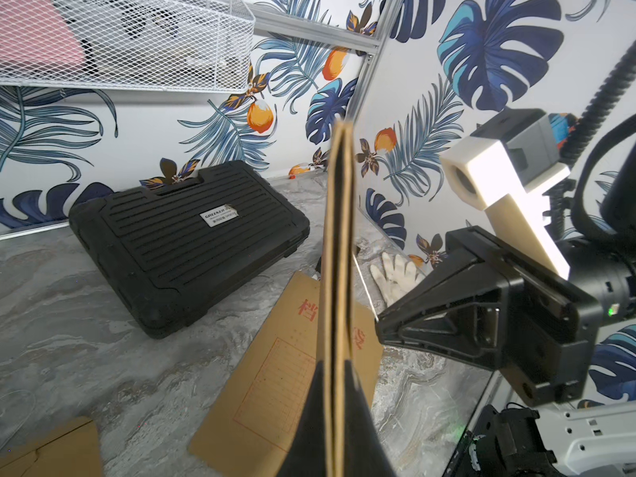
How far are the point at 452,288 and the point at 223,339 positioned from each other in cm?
42.6

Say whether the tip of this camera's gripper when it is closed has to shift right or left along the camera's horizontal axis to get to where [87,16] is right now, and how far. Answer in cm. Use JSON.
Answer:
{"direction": "left", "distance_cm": 25.0}

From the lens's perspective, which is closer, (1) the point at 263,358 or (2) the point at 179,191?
(1) the point at 263,358

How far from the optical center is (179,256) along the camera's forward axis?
480 mm

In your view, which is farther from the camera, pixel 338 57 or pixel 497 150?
pixel 338 57

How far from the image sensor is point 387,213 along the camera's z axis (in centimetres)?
86.7

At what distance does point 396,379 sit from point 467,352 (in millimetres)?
413

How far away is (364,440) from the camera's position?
6.4cm

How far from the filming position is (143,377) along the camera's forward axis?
42.3 centimetres

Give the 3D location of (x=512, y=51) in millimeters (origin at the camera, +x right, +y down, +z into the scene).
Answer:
(400, -360, 501)

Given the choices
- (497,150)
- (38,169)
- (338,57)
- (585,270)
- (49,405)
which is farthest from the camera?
(338,57)

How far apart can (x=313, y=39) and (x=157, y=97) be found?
0.34 meters

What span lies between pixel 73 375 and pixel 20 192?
0.31 m

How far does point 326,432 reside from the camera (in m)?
0.07

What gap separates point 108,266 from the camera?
446mm

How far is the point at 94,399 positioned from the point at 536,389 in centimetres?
50.5

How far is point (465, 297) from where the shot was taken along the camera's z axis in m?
0.16

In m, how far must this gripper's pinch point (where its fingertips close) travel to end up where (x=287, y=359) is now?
0.43

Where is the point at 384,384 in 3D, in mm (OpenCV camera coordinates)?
(131, 262, 517)

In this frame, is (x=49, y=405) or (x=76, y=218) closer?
(x=49, y=405)

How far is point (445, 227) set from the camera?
718 millimetres

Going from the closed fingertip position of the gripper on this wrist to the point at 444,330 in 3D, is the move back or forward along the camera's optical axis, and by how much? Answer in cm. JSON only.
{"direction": "forward", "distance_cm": 8.2}

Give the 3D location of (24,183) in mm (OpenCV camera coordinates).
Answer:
(-490, -88, 483)

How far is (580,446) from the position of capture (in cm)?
33.7

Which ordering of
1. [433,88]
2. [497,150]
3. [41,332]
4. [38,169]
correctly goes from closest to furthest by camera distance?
[497,150] < [41,332] < [38,169] < [433,88]

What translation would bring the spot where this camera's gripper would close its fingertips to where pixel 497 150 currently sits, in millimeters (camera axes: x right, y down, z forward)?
(82, -87, 27)

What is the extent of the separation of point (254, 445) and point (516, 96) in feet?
2.50
